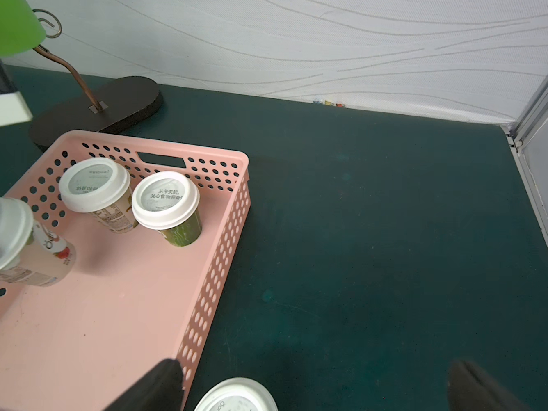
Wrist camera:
gripper pushed 40 centimetres where it points... still short of the yogurt cup located at (35,257)? Answer yes or no. Answer: No.
What lateral correction lines the TCP up with the yogurt cup located at (35,257)? Answer: Left by 26.1 centimetres.
